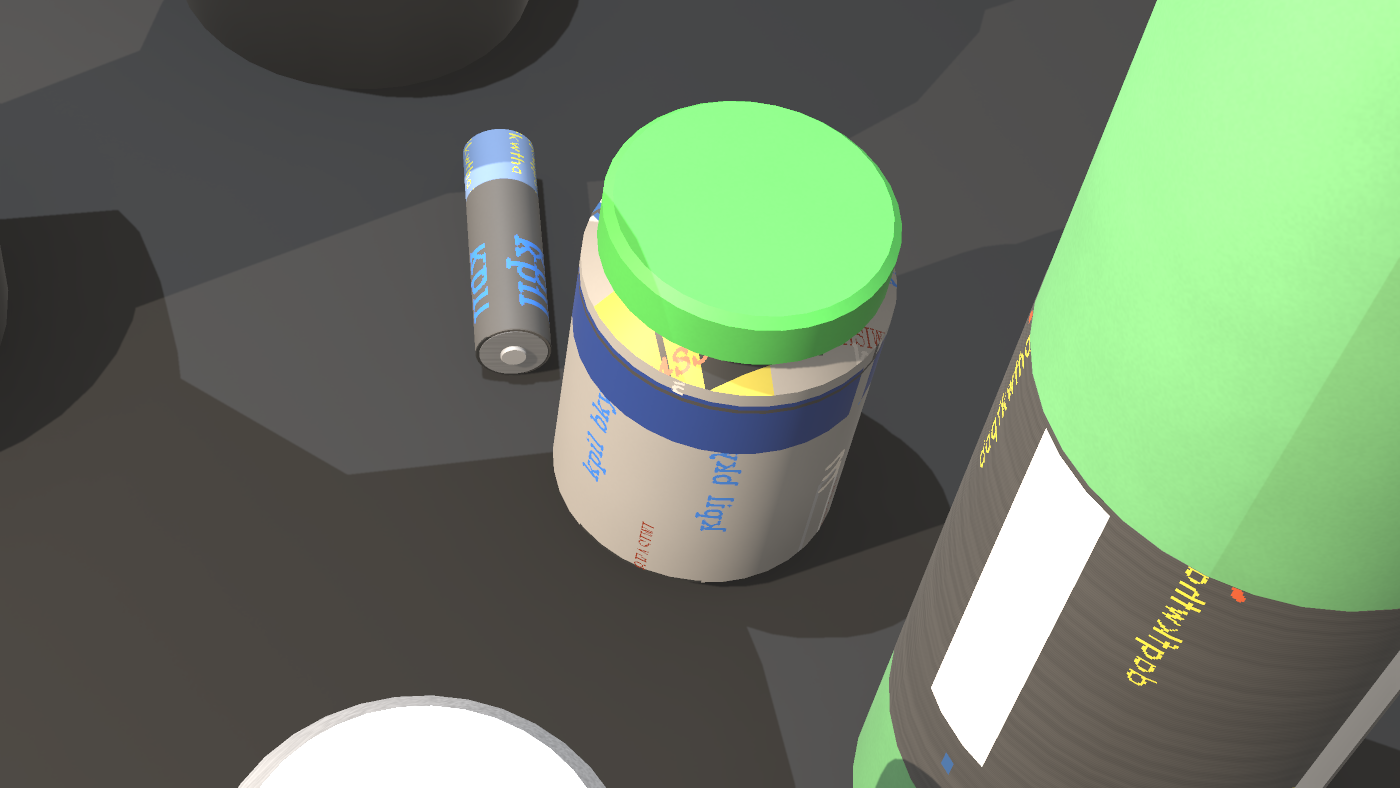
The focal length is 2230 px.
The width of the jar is 6.5 cm.
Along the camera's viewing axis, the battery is 54.1 cm out.
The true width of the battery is 1.8 cm.
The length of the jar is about 11.0 cm.
